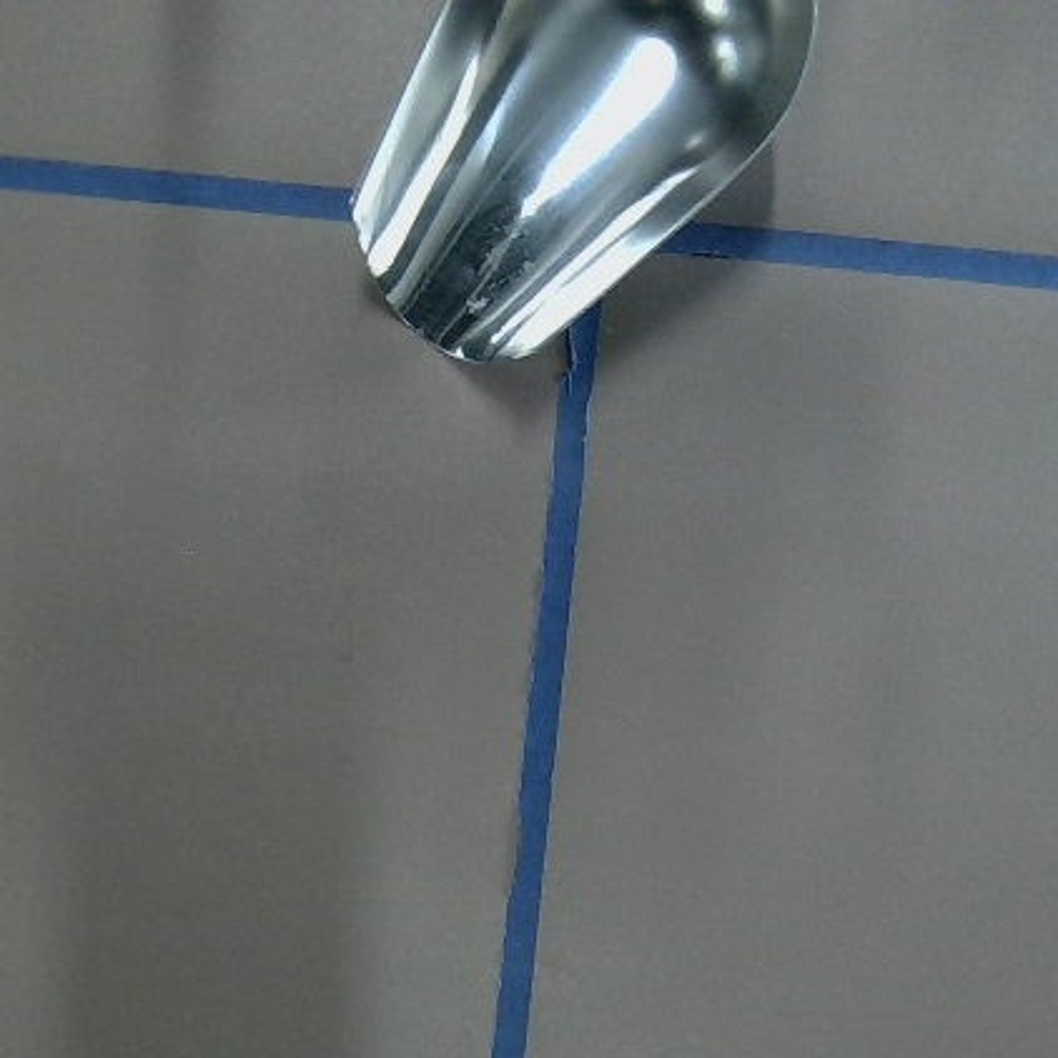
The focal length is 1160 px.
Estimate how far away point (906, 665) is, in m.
0.36
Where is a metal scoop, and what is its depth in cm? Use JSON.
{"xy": [580, 149], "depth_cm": 33.1}
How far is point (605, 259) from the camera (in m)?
0.33
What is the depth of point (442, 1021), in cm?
36.0
